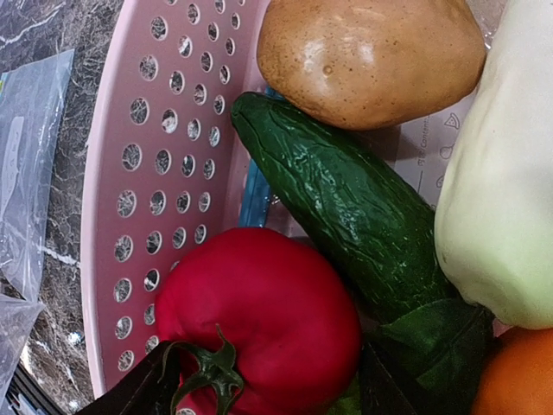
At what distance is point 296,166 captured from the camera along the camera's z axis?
101 millimetres

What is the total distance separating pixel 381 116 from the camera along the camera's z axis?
8.7 centimetres

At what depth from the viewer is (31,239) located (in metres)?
0.213

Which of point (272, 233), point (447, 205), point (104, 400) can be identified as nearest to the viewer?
point (104, 400)

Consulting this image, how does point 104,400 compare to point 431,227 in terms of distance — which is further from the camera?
point 431,227

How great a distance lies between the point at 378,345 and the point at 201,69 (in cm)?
11.5

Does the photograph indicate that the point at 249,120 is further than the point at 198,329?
Yes

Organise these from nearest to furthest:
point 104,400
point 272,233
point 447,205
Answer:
point 104,400 < point 447,205 < point 272,233

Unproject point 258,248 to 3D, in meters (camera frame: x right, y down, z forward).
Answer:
(-0.003, 0.012, 0.090)

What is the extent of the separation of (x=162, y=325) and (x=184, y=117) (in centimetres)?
7.2

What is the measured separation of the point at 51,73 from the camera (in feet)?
0.663

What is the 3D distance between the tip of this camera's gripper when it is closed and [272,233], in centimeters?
4.4

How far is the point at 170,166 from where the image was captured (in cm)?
9.6

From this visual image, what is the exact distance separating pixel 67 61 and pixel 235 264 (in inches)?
9.59

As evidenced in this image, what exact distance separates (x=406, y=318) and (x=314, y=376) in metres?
0.034

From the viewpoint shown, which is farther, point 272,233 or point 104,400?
point 272,233

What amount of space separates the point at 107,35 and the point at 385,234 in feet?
0.767

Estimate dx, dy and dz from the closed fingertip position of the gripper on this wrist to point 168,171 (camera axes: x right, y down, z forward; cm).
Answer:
(-3.4, -6.4, 0.2)

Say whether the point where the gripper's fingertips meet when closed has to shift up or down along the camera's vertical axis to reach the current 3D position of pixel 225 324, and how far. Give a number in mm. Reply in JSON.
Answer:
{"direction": "up", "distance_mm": 19}

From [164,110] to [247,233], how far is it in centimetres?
4.9

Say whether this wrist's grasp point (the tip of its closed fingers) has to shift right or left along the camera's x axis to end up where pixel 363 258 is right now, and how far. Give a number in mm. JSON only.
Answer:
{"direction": "right", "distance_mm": 31}

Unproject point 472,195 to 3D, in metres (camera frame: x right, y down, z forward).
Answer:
(0.054, -0.003, 0.066)

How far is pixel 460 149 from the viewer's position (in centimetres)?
7.7

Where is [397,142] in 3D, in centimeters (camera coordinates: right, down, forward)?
(5.7, -2.9, 12.1)

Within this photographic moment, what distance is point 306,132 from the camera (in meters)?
0.101

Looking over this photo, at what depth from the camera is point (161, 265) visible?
0.095 metres

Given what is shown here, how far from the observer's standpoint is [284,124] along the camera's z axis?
103 mm
